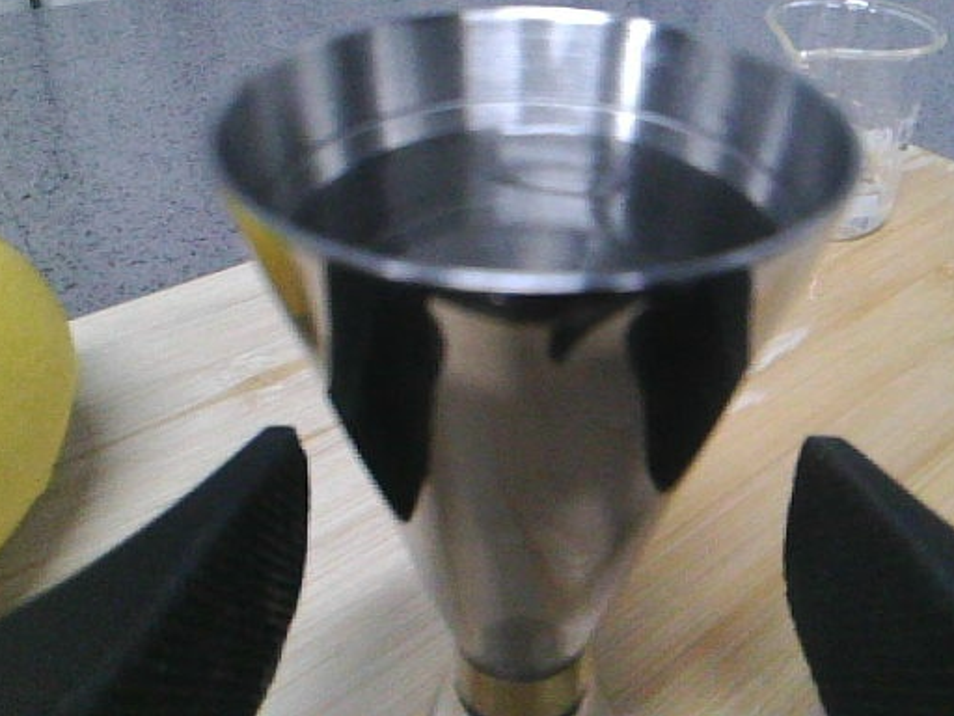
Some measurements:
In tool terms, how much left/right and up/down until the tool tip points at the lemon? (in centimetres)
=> Approximately 8.9 cm to the left and 0.1 cm up.
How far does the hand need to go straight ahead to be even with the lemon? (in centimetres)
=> 4.2 cm from the fingertips.
